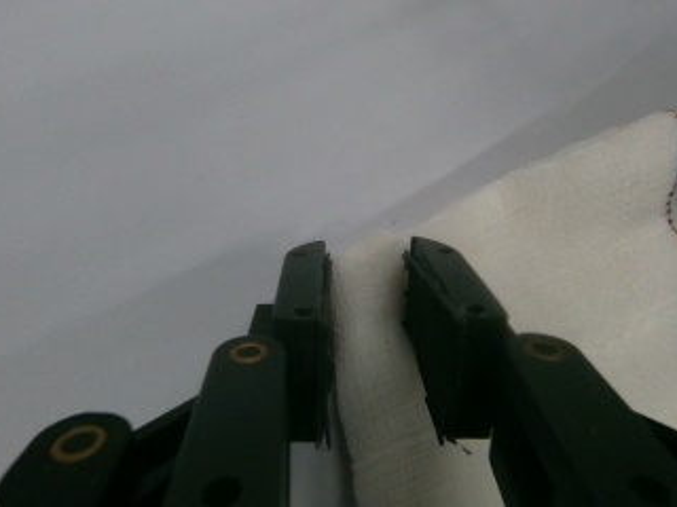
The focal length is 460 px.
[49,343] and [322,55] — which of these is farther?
[322,55]

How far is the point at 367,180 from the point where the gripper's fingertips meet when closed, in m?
0.037

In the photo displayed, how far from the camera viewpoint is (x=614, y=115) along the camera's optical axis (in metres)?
0.172

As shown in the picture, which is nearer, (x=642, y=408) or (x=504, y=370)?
(x=504, y=370)

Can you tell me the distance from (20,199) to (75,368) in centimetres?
4.6

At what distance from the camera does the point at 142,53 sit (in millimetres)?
137

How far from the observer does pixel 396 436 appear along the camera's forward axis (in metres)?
0.087

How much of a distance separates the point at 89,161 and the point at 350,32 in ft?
0.316

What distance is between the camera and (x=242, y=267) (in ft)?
0.386

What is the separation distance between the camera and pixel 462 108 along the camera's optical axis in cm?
15.6

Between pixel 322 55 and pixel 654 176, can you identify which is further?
pixel 322 55

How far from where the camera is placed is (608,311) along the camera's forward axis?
0.114 metres

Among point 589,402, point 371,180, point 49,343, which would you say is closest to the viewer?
point 589,402

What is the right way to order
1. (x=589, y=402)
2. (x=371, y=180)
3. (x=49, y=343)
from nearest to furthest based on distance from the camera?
1. (x=589, y=402)
2. (x=49, y=343)
3. (x=371, y=180)

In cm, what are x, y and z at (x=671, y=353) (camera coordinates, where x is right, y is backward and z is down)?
(8.1, -11.4, 2.4)

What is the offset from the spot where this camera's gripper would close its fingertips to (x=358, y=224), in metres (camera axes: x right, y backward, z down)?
(0.001, -0.016, -0.016)

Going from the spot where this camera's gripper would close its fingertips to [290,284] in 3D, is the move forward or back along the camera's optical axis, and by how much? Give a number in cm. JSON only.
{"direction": "back", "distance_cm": 3.0}

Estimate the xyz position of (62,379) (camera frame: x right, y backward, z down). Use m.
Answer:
(-0.061, -0.099, 0.028)

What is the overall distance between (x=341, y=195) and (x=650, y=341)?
86 mm

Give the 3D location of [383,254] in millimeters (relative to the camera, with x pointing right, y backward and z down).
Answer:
(10, -100, 0)

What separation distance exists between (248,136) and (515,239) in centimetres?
7.9

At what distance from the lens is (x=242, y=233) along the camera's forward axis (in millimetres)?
121

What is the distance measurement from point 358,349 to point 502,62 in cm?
13.1

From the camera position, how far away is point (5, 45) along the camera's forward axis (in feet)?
0.421

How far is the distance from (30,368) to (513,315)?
10.9cm

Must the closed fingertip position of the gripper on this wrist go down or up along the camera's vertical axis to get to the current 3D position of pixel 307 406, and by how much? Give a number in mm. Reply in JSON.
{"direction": "down", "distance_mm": 18}

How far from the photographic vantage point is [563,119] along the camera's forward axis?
0.542ft
